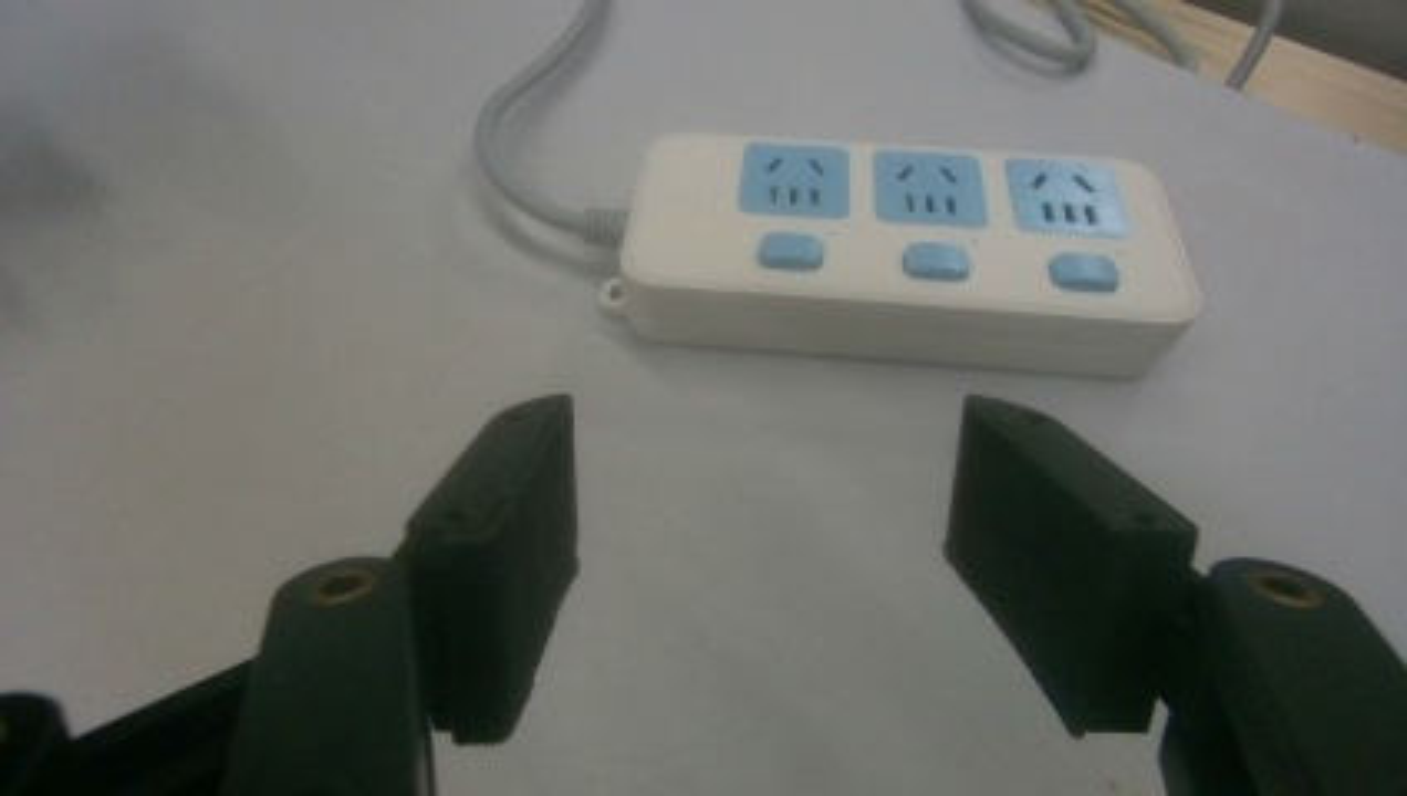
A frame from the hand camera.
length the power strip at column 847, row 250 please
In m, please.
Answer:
Around 0.163 m.
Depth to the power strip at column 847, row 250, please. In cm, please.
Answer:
Around 21.2 cm.
